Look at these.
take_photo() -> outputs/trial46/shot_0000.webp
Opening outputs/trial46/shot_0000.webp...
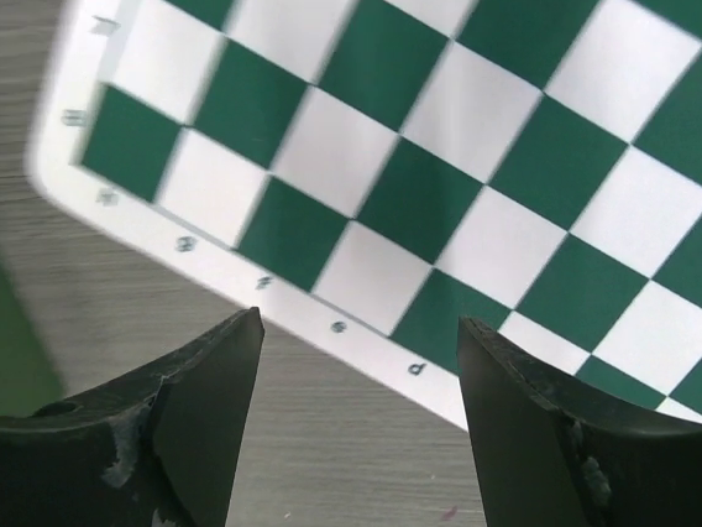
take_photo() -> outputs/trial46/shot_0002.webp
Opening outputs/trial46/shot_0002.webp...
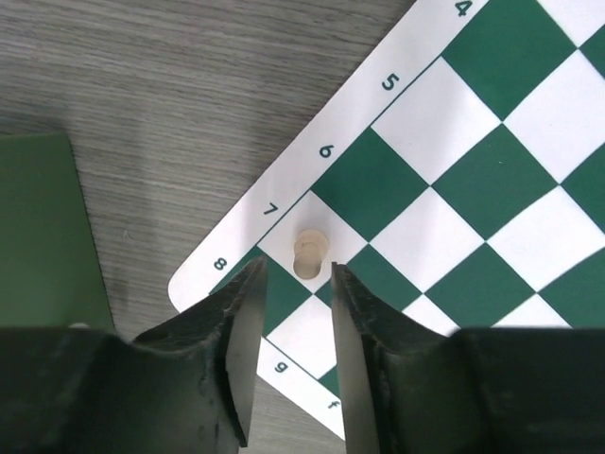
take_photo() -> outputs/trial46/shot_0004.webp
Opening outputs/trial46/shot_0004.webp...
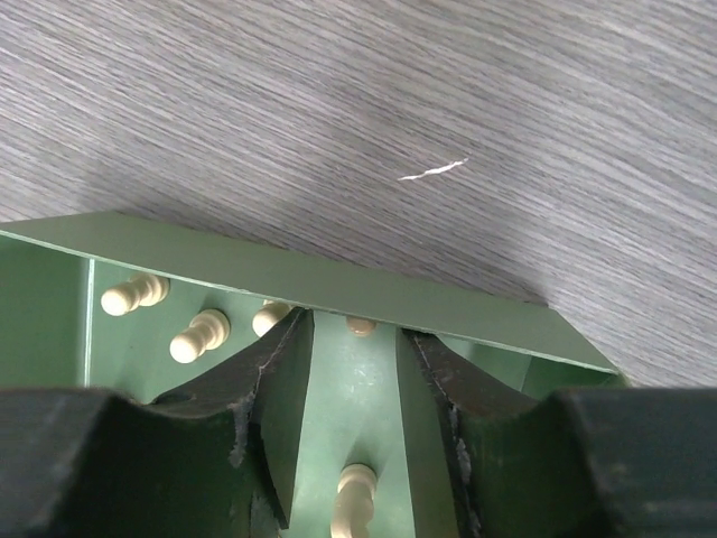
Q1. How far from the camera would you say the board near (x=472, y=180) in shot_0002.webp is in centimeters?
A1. 15.7 cm

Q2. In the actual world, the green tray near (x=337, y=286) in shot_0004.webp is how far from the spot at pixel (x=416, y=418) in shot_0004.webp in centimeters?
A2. 5.7 cm

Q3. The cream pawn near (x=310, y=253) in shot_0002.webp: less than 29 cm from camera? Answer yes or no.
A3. yes

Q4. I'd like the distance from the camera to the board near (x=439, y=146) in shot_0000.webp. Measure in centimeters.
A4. 17.7 cm

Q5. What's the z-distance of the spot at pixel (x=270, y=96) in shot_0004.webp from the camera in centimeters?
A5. 16.3 cm

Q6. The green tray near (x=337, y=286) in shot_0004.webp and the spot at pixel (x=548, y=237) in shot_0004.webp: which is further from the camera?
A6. the spot at pixel (x=548, y=237) in shot_0004.webp

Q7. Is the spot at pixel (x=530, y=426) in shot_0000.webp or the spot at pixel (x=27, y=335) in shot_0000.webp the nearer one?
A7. the spot at pixel (x=530, y=426) in shot_0000.webp

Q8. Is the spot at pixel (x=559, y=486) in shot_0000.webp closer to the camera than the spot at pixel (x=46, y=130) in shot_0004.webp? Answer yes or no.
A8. yes

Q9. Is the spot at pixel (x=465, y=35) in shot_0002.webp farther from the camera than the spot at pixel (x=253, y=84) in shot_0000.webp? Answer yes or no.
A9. no

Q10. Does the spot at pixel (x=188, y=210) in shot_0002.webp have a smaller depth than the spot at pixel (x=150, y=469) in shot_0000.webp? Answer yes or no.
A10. no

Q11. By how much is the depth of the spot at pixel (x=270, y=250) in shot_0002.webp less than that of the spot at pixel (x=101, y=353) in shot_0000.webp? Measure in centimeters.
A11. 5.2 cm

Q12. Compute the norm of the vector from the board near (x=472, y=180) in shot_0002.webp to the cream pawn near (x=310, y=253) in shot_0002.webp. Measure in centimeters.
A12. 7.6 cm

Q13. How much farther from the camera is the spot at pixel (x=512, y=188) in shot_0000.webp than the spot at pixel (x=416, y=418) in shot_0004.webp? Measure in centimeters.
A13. 8.6 cm

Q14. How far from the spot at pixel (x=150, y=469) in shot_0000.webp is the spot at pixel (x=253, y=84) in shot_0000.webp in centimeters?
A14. 14.3 cm

